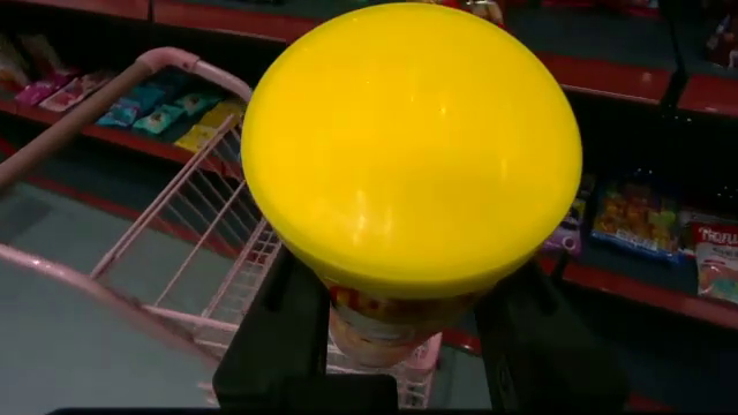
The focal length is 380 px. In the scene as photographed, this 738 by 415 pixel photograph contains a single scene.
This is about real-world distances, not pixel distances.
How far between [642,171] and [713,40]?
1.542 feet

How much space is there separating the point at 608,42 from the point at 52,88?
1.690 meters

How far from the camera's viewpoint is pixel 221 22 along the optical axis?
683 millimetres

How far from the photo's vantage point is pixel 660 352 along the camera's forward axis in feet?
3.398

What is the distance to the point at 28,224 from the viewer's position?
166.5 centimetres

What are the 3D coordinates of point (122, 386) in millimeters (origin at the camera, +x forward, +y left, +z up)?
(1187, 783, -541)

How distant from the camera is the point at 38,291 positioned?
4.601 feet

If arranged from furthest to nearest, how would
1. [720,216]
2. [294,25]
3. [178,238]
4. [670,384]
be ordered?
[178,238] > [670,384] > [720,216] > [294,25]

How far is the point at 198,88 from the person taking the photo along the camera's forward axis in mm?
1204

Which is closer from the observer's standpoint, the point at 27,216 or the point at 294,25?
the point at 294,25

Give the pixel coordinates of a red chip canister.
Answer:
(411, 137)

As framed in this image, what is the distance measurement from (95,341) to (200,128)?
0.838 meters

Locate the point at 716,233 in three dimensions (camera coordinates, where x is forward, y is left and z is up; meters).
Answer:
(0.756, -0.701, -0.034)

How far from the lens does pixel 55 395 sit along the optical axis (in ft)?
3.879

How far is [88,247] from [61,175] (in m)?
0.435

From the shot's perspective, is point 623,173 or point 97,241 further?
point 97,241

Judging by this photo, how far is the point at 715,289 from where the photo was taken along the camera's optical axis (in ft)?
2.331

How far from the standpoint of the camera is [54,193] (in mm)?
1752
